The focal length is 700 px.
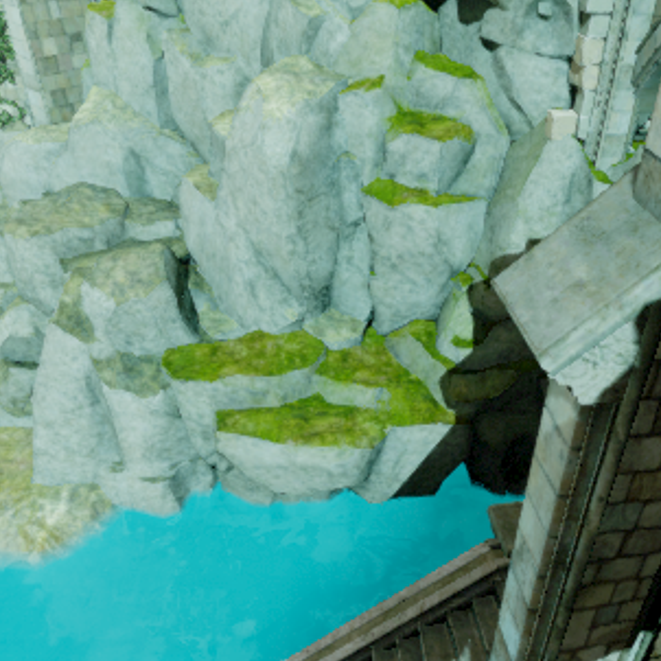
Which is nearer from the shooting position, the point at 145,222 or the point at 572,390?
the point at 572,390

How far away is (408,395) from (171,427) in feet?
16.9

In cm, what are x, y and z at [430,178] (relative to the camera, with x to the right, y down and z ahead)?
(215, -306, 1492)

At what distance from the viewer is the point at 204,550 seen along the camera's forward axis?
15.8 meters

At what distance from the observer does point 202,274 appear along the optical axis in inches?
683

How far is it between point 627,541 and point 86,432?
44.8ft

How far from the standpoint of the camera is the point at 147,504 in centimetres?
1612

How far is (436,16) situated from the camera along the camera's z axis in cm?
1554

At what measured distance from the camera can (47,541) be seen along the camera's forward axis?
15.3 meters

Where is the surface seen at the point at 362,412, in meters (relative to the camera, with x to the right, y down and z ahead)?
(0.75, 1.85, 15.19)

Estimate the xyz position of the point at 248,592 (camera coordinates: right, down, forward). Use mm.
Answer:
(-1725, 5680, 14780)

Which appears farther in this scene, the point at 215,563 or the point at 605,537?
the point at 215,563

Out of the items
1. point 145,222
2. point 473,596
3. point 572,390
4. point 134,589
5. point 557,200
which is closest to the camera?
point 572,390

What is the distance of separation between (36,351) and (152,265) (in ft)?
17.1

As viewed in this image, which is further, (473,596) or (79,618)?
(79,618)

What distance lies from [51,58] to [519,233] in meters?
14.0

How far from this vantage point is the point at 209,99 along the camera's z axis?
18331 mm

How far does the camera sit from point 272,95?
14.7 m

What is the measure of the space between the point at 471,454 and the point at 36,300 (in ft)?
36.4

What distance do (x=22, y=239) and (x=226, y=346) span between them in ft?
17.5

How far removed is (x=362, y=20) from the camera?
1535 centimetres

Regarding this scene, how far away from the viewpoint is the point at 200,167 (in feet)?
58.0

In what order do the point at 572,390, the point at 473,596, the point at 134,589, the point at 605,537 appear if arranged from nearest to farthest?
the point at 572,390 < the point at 605,537 < the point at 473,596 < the point at 134,589
